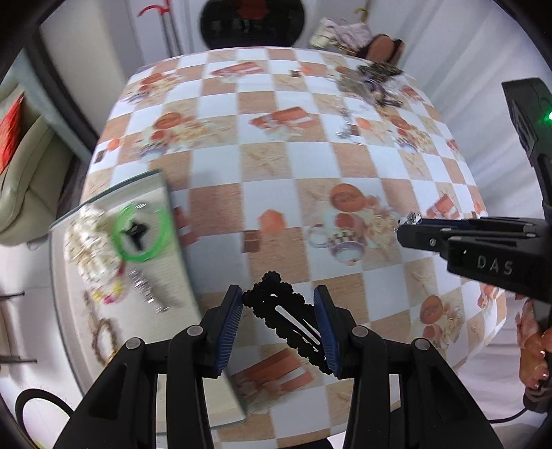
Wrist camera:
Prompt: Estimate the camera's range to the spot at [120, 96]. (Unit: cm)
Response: 29.2 cm

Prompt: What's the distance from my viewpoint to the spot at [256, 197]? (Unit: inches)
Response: 10.2 in

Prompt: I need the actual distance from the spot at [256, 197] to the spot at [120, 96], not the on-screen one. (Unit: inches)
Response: 16.2 in

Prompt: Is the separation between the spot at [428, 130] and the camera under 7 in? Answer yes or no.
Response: no

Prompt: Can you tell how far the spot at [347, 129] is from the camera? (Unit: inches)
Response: 12.3 in

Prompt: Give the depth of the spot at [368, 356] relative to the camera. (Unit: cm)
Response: 6.2 cm

